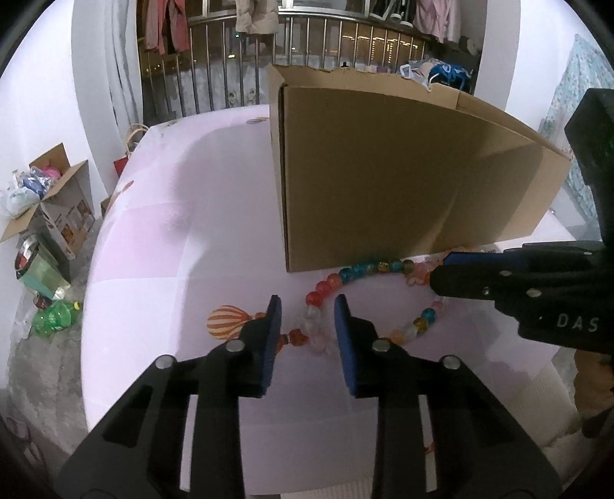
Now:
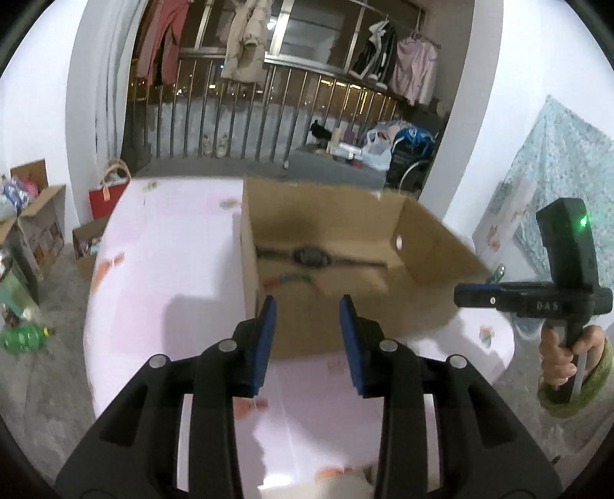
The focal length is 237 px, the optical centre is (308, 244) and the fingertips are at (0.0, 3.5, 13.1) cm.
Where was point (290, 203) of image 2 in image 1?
[328, 88]
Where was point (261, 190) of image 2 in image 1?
[292, 74]
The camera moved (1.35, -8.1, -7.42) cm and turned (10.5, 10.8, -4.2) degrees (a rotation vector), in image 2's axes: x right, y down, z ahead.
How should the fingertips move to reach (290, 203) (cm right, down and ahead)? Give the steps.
In image 1: (328, 88)
Lens distortion: too large to triangulate
Depth: about 36.6 cm
Right of the camera: about -2.9 cm
Down from the camera: about -6.5 cm
From the fingertips = (right, down, depth) - fingertips = (-2.9, -6.5, 36.6) - (0.0, 3.5, 13.1) = (-2.9, -10.0, 23.5) cm
Would the fingertips close on that exact spot? no
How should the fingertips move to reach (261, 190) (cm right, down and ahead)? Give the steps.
In image 1: (292, 74)
Lens distortion: too large to triangulate
Depth: about 33.6 cm
Right of the camera: about -6.9 cm
Down from the camera: about -7.9 cm
From the fingertips = (right, down, depth) - fingertips = (-6.9, -7.9, 33.6) - (0.0, 3.5, 13.1) = (-6.9, -11.4, 20.5) cm
Would the fingertips close on that exact spot? no
